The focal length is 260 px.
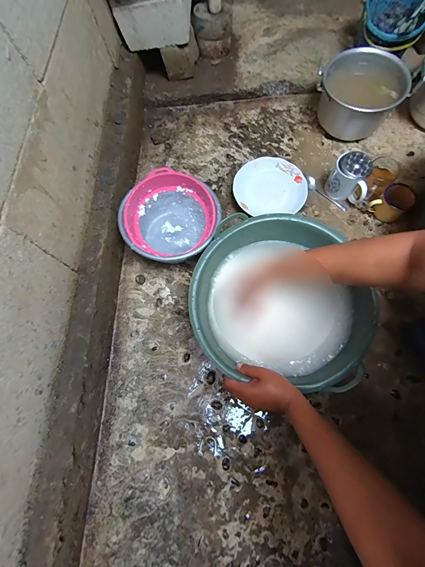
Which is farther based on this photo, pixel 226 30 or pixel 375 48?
pixel 226 30

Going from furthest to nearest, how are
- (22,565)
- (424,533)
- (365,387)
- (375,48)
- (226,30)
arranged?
1. (226,30)
2. (375,48)
3. (365,387)
4. (22,565)
5. (424,533)

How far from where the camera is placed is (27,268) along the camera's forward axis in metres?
0.41

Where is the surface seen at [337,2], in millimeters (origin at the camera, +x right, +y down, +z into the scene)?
(445, -996, 929)

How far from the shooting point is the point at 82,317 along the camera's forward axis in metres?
0.53

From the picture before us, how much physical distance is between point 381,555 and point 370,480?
66 mm

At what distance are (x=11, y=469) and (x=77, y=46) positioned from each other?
0.79m

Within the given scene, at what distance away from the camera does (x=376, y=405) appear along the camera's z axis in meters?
0.58

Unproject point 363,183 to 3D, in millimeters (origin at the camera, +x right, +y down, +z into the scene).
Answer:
(372, -245, 643)

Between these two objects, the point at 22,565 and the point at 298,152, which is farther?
the point at 298,152

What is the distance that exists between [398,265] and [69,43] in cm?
71.9

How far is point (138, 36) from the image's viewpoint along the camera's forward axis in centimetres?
72.7

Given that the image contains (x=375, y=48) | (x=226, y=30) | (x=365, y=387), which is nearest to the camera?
(x=365, y=387)

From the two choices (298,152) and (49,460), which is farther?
(298,152)

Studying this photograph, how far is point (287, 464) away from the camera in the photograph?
54.9cm

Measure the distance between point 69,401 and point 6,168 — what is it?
395 mm

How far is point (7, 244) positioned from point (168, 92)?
0.72 meters

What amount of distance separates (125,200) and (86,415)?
470 millimetres

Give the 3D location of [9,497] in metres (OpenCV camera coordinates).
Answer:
(-0.294, 0.310, 0.379)

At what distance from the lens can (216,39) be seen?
80.3 centimetres

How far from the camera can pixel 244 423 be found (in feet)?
1.89

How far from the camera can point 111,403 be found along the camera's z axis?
0.59 metres

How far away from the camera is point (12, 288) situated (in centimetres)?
38.4
